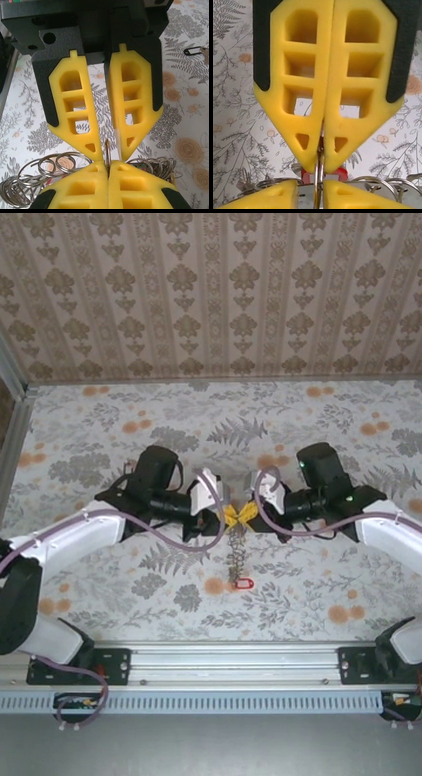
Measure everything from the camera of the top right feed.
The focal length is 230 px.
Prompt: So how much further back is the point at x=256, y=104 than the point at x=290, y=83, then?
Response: 0.227 m

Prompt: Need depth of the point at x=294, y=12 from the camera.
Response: 0.073 m

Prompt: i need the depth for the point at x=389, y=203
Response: 0.071 m

